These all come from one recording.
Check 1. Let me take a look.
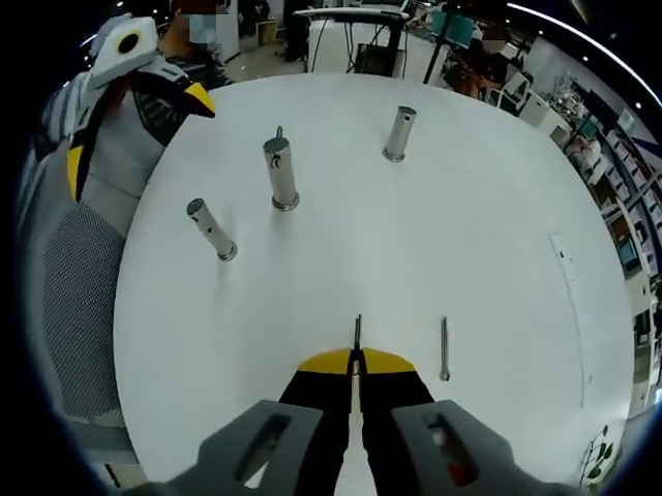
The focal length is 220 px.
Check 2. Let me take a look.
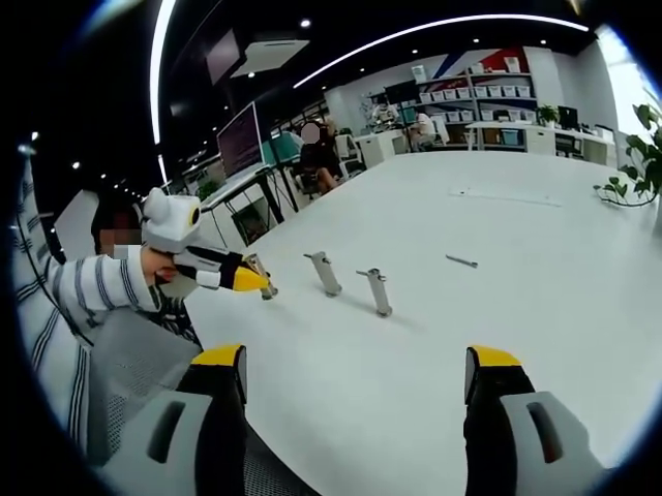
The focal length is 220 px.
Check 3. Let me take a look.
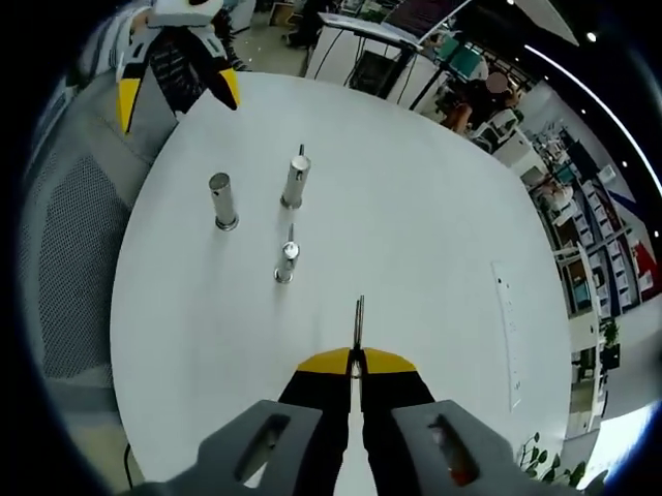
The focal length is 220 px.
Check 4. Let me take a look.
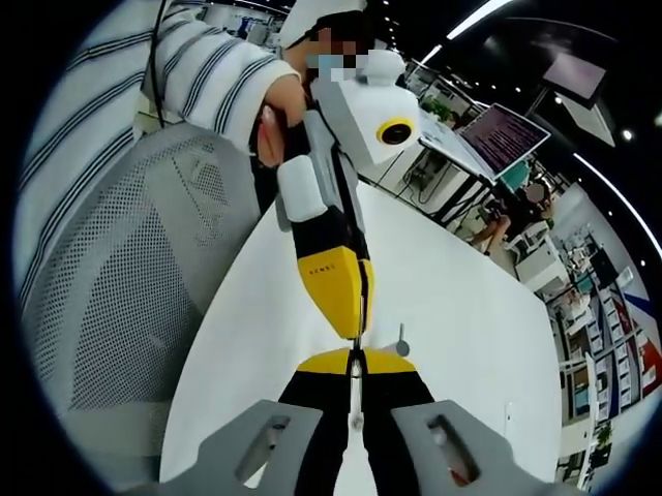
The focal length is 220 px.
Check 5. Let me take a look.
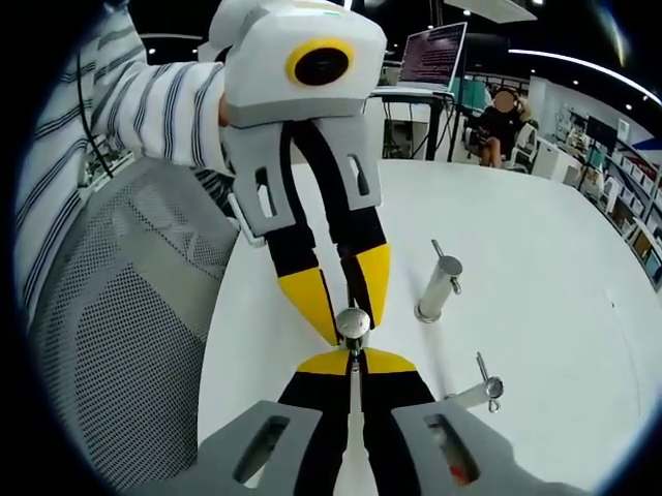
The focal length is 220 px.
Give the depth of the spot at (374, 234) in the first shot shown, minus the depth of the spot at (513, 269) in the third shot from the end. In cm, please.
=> -19.2cm
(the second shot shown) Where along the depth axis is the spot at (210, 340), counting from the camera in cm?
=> 29.4cm
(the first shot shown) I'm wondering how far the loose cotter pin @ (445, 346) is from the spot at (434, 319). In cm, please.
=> 2.4cm
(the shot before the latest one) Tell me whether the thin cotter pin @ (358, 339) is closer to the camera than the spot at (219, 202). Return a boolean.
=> True
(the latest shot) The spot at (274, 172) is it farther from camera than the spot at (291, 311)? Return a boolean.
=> False
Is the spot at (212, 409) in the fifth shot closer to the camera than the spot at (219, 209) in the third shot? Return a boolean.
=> True
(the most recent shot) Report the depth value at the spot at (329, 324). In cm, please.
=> 10.8cm
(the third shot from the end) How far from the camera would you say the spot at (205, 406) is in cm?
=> 13.0cm
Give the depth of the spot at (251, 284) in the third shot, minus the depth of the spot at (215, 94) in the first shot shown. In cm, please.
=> -11.8cm
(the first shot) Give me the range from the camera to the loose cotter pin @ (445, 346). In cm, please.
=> 14.9cm
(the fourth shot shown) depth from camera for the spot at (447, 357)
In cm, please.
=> 31.0cm
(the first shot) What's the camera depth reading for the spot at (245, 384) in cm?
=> 12.4cm
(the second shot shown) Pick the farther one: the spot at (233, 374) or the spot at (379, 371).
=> The spot at (379, 371)
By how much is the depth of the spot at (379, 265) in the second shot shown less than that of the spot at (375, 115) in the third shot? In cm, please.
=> 7.0cm
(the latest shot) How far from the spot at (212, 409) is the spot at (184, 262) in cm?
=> 16.0cm
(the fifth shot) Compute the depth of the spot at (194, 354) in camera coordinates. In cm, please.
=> 17.1cm
